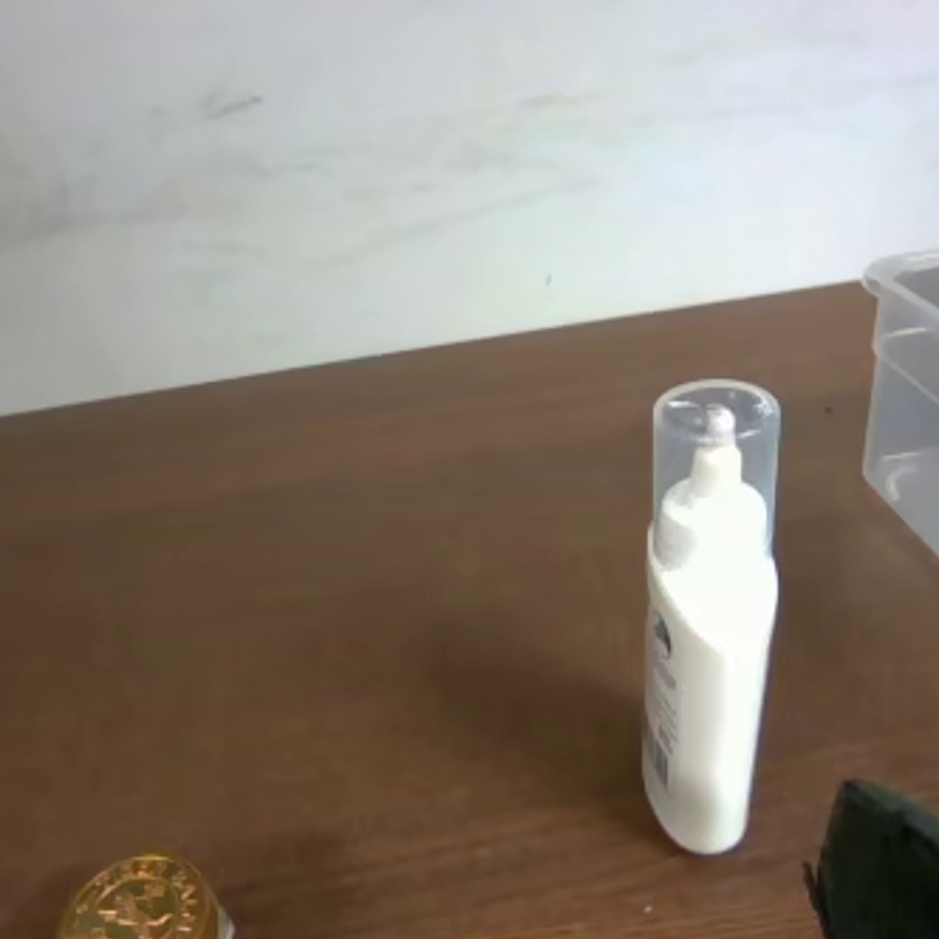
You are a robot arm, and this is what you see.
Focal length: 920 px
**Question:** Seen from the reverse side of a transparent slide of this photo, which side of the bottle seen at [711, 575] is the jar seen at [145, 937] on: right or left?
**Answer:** right

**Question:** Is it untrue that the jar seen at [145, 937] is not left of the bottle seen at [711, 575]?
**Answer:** yes

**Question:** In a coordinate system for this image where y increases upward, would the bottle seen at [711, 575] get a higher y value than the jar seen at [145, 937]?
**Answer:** yes

